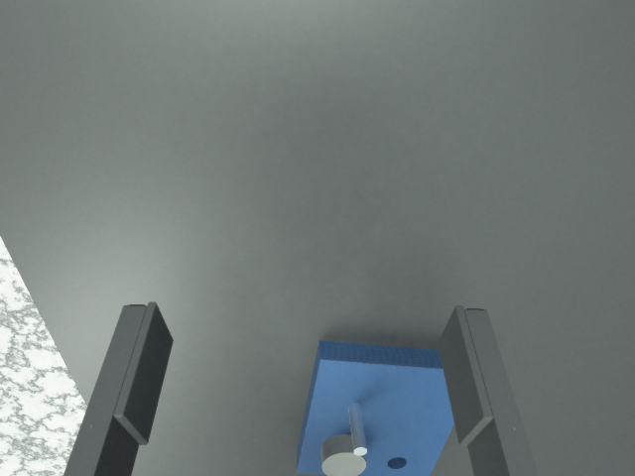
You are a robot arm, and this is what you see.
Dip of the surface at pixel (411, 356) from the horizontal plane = 90°
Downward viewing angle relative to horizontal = 60°
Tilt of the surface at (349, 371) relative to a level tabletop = 0°
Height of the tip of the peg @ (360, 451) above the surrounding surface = 3 centimeters
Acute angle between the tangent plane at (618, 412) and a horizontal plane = 0°
